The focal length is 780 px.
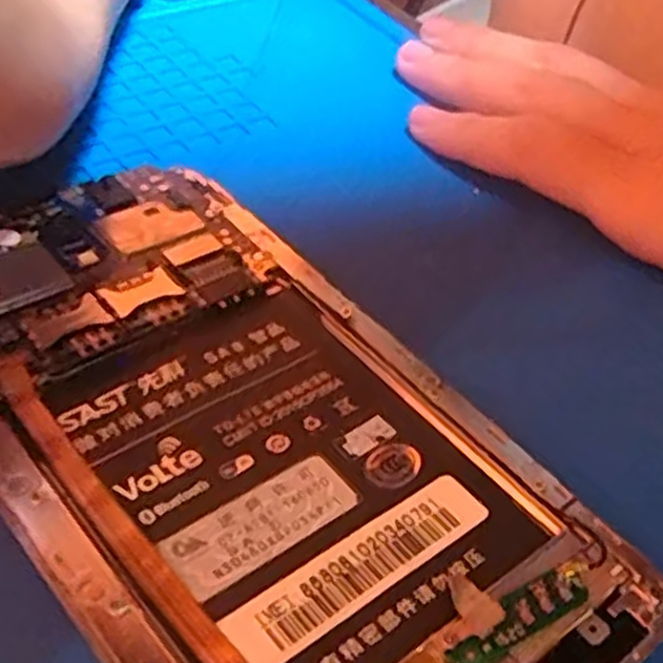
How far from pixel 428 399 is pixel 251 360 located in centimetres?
3.3

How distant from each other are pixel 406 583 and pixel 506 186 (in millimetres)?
111

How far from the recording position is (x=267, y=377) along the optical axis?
140mm

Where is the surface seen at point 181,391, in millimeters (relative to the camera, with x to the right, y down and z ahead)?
(-25, 11, 137)

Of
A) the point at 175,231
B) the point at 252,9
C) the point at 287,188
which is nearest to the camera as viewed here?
the point at 175,231

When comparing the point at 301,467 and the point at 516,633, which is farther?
the point at 301,467

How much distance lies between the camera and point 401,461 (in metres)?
0.126

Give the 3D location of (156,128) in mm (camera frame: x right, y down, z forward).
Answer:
(-41, -47, 209)

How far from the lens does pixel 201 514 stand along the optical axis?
0.118 m

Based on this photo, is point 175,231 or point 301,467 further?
point 175,231

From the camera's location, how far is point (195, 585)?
10.9 centimetres

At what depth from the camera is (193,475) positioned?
0.124m

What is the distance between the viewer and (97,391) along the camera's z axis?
137 millimetres

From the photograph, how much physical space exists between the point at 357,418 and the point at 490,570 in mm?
36

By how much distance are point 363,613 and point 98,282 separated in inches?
3.17

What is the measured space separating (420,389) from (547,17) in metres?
0.155

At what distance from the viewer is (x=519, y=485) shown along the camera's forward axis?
122 mm

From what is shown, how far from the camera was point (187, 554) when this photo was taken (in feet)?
0.372

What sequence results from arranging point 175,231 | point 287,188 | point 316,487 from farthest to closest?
point 287,188 > point 175,231 > point 316,487

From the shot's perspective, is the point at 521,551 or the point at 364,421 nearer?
the point at 521,551

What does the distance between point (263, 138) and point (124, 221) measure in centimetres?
5.4

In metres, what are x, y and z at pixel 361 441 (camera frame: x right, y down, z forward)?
(0.005, 0.019, 0.129)

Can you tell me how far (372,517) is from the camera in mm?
118
